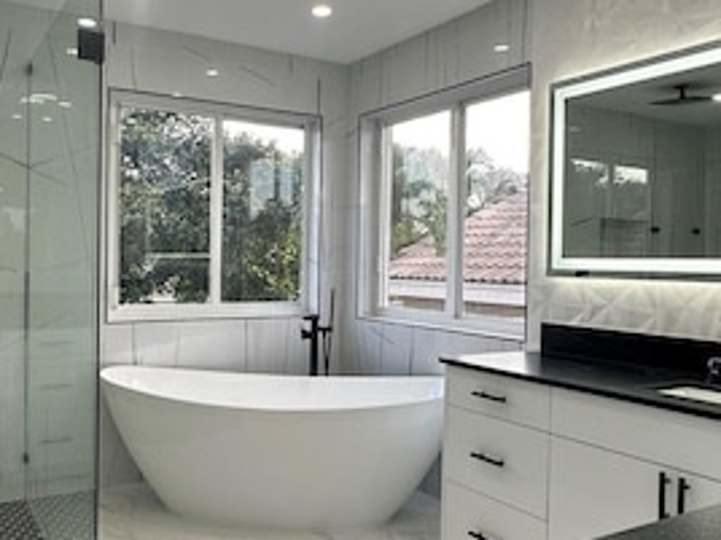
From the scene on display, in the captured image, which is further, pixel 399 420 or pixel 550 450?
pixel 399 420

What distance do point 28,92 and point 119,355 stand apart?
142 centimetres

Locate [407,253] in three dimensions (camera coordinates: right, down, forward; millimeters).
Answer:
(252, -95, 4267)

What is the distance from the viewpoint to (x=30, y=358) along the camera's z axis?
3.10 meters

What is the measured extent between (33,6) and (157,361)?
189 cm

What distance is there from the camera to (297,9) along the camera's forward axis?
3490mm

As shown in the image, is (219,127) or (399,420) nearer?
(399,420)

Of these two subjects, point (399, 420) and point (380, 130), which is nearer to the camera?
point (399, 420)

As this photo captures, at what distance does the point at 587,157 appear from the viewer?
10.0 ft

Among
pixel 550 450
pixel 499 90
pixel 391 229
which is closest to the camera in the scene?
pixel 550 450

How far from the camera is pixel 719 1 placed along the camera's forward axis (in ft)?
8.47

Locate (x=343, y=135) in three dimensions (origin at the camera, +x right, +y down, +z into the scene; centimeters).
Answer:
(-13, -84, 450)

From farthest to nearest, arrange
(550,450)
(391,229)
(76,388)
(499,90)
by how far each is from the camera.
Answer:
(391,229) > (499,90) > (76,388) > (550,450)

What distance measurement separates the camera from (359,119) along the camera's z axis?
14.5ft

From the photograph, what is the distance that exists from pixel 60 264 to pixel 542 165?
214cm

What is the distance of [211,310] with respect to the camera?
410 centimetres

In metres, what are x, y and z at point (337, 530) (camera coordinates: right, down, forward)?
(-0.12, 1.17, 3.23)

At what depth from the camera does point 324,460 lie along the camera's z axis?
9.97 ft

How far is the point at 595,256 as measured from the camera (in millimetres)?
3008

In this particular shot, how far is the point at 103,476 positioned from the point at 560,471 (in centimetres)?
243

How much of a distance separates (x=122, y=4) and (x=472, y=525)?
2.84m

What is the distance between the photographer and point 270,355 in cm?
429

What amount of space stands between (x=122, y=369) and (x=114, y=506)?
2.22 ft
